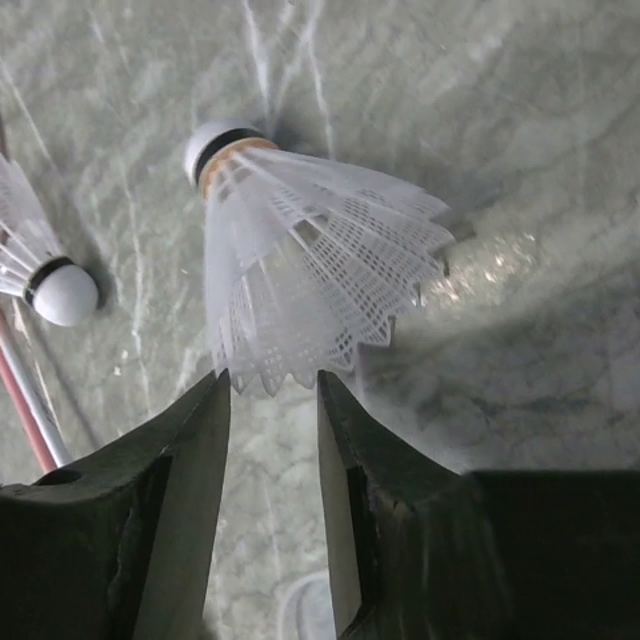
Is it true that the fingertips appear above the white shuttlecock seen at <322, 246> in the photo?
no
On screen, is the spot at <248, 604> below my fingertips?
yes
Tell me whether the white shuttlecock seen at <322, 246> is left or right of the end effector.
right
